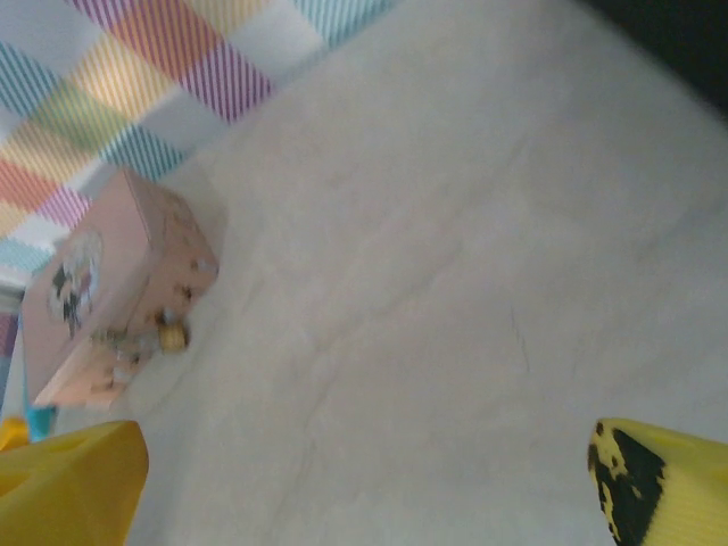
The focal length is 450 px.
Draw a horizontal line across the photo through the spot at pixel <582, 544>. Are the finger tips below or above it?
above
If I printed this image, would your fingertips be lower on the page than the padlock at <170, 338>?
yep
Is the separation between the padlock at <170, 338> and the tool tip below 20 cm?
nope
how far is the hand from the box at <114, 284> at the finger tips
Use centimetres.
~44.5 cm
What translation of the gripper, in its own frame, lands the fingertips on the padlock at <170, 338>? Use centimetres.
21.1 cm left, then 20.7 cm down, then 33.9 cm forward
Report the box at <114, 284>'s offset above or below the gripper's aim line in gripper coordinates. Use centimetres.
13.9 cm down
